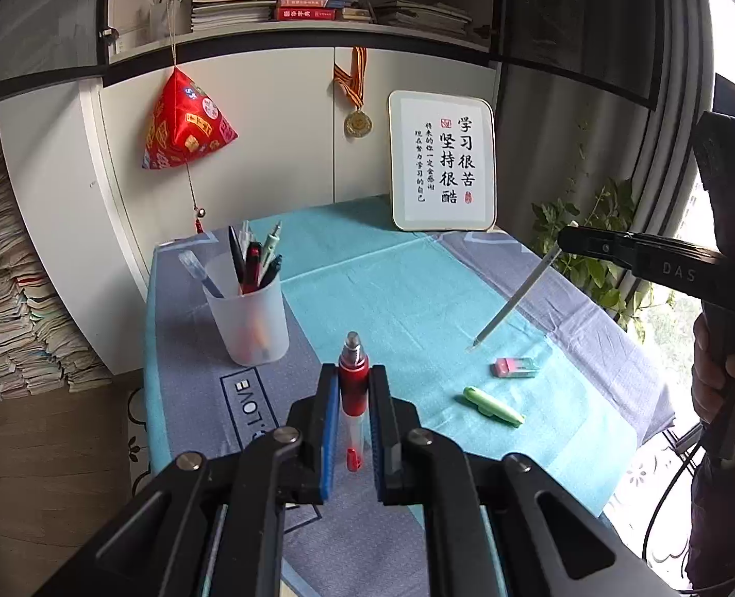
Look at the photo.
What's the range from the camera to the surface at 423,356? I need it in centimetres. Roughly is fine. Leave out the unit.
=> 32
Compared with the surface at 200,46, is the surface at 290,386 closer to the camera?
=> Yes.
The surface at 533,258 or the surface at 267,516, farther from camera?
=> surface at 533,258
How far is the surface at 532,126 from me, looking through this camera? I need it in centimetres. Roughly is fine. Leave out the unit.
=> 77
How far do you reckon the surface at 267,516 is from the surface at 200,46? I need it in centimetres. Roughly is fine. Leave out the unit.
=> 74
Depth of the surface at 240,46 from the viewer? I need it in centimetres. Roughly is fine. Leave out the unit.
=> 45
